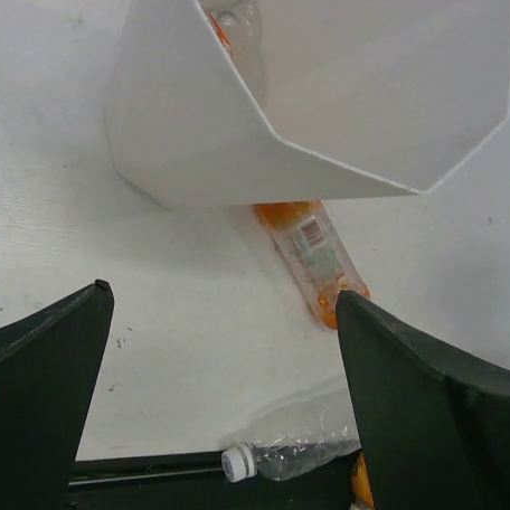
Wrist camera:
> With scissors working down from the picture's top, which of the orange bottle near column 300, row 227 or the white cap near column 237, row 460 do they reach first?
the orange bottle
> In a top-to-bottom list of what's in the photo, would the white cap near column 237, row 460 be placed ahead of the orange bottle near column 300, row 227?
no
